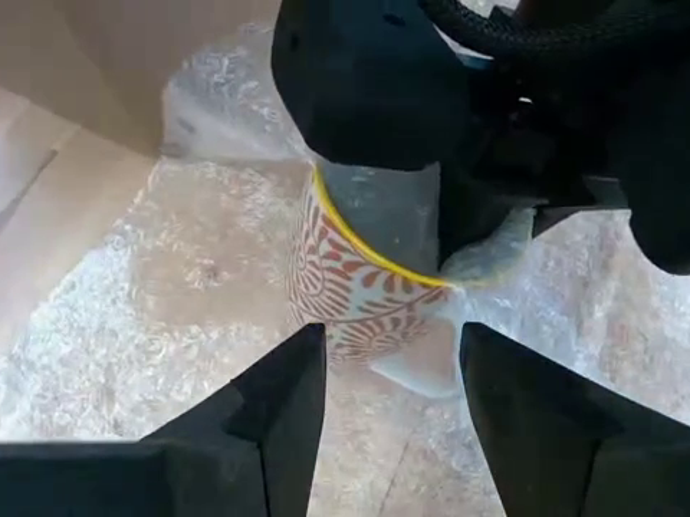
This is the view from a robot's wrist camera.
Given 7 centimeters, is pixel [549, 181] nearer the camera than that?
no
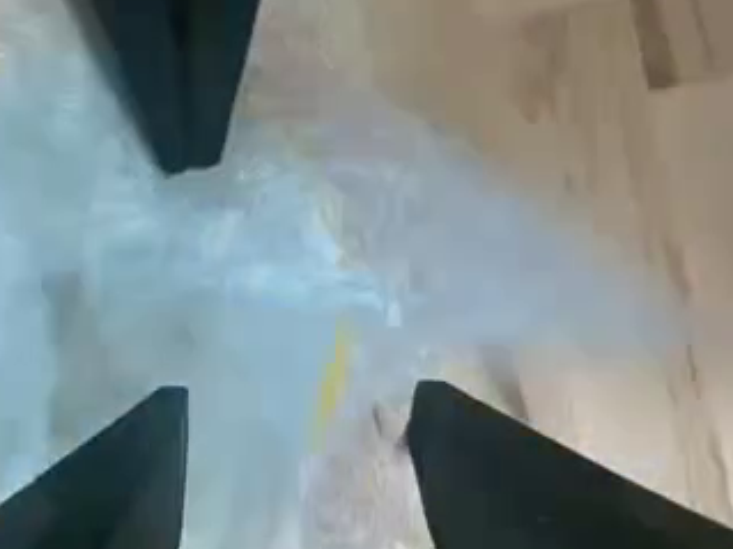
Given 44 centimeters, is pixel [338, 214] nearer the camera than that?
yes
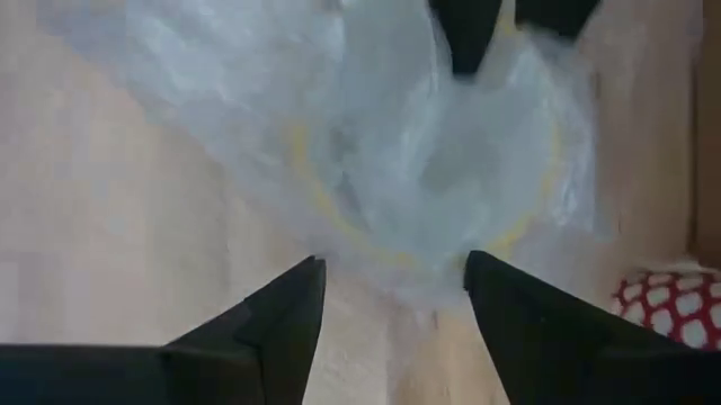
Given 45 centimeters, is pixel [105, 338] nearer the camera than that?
yes
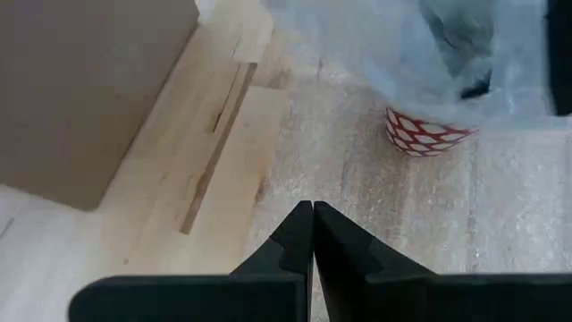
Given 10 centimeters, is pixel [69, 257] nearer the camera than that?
no
